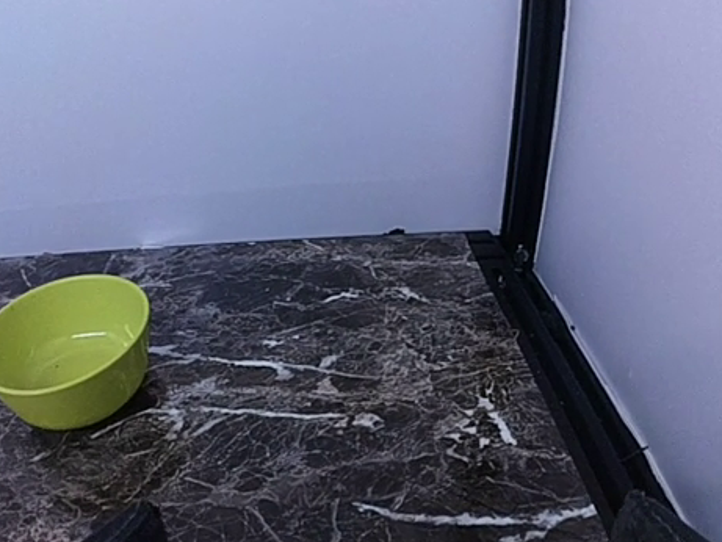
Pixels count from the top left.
<question>Distance from camera to the point at (227,8): does it exceed 60 centimetres? Format: JSON</question>
<answer>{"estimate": false}</answer>
<question>For this image, is the camera closer to the point at (611,318) or not, when compared with the point at (332,386)? Format: JSON</question>
<answer>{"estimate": false}</answer>
<question>If you measured straight from the point at (710,484) to the point at (332,492) with a ruler, what would you get, in cm? Format: JSON</question>
<answer>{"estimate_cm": 20.6}</answer>
<question>how far apart the point at (227,8) and the point at (611,318)
I need it in cm. Format: JSON</question>
<answer>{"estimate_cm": 39.3}</answer>
<question>Along the optical axis, what's the offset from the point at (332,492) to the point at (315,392), in cm? Format: JSON</question>
<answer>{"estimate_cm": 6.2}</answer>
<question>Quick one: depth of the point at (710,484), in cm? Format: JSON</question>
<answer>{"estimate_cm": 23.6}</answer>
<question>How far is the point at (149,419) from where the picture was taken, in cm? Format: JSON</question>
<answer>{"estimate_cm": 28.8}</answer>
